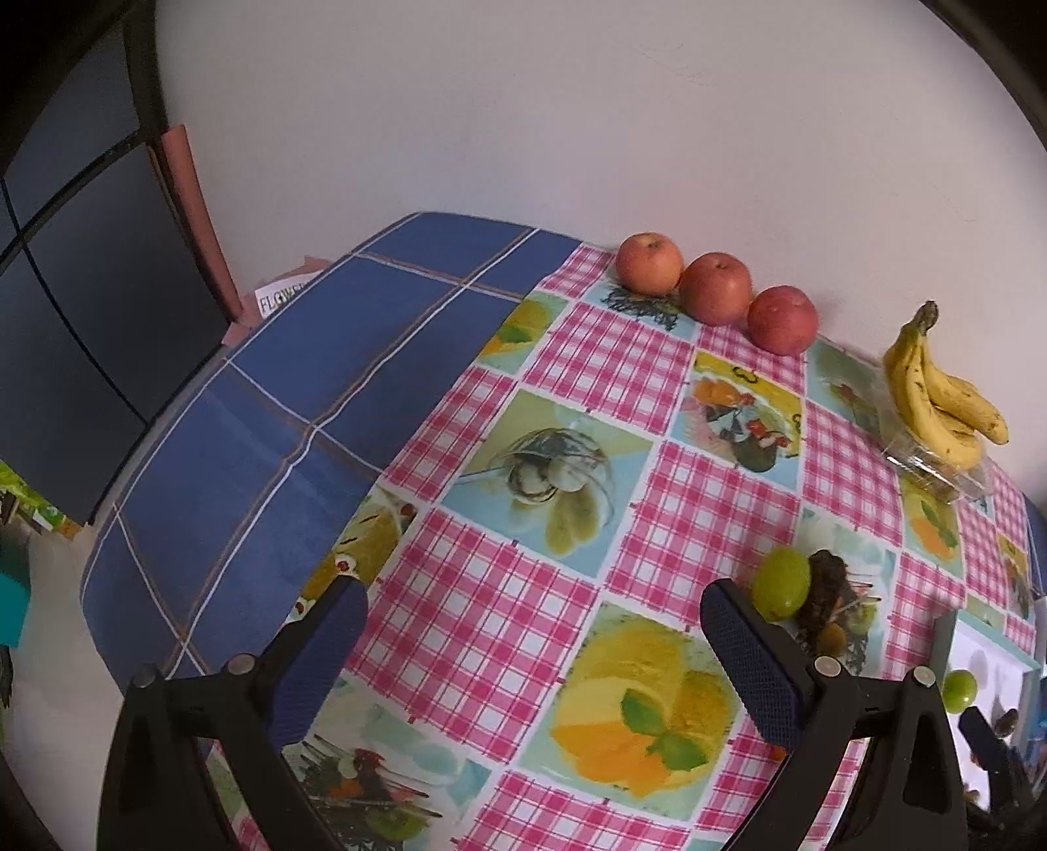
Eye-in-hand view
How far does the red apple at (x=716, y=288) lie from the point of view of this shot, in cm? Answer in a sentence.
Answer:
It's about 33.0 cm away.
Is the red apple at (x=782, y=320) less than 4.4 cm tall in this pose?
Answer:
No.
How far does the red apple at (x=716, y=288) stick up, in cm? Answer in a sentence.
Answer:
I'd say 6.4 cm.
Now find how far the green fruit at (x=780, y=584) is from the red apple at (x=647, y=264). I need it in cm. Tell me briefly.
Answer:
Roughly 31.3 cm.
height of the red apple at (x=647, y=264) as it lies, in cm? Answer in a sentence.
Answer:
I'd say 5.6 cm.
